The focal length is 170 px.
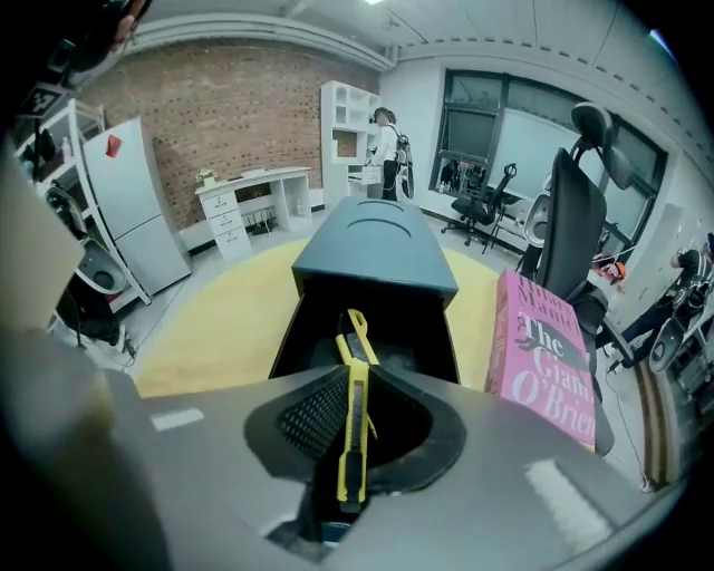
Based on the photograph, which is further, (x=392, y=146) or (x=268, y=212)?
(x=268, y=212)

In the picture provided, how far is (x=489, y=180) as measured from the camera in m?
1.98

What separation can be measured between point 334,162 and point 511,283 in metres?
2.64

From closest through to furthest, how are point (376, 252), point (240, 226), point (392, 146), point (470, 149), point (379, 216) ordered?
point (376, 252) < point (379, 216) < point (240, 226) < point (392, 146) < point (470, 149)

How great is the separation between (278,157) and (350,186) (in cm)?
106.2

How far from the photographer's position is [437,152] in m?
2.25

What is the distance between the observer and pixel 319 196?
2.56 metres

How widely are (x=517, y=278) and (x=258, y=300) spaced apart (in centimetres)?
39.5

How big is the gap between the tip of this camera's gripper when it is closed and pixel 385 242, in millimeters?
131

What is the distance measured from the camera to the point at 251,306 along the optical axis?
199 mm

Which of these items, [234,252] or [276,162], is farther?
[276,162]

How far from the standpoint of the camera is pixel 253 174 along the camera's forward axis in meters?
1.48

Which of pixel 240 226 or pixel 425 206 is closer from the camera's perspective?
pixel 240 226

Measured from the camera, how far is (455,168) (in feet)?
7.41

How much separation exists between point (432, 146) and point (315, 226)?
2.27 m

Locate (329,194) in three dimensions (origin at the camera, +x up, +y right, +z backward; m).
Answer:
(1.390, -0.482, -2.440)

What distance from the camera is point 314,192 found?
8.048 ft

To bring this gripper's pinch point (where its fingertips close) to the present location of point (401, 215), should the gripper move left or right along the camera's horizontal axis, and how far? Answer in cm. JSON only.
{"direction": "right", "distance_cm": 7.0}

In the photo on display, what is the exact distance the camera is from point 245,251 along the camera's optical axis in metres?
1.65

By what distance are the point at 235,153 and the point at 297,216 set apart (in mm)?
1141

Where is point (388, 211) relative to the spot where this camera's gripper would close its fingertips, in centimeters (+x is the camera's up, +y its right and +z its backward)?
(17.0, 5.3, -15.2)

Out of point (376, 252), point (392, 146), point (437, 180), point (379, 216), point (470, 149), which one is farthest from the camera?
point (437, 180)

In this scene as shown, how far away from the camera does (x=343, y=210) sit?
0.26 m

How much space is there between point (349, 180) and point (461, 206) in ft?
4.92

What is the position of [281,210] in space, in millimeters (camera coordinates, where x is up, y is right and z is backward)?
(907, -977, -1885)

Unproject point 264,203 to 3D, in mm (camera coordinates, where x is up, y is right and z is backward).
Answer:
(1033, -1236, -1894)
